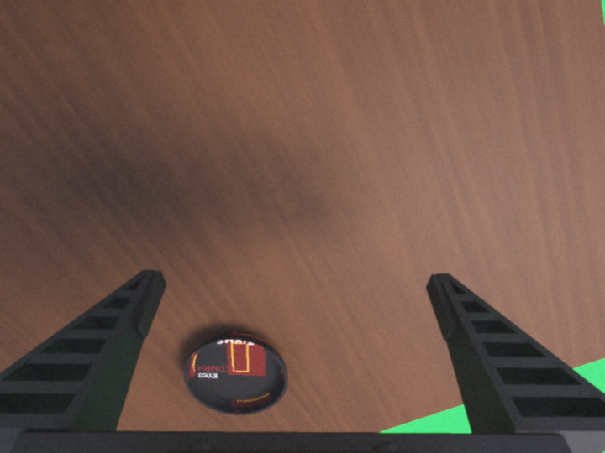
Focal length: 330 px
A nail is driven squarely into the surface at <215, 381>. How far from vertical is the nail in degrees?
0°

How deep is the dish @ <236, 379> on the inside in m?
0.007 m

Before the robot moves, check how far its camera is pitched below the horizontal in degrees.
66°

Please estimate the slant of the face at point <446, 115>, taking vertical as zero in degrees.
90°

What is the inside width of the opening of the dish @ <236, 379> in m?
0.056 m

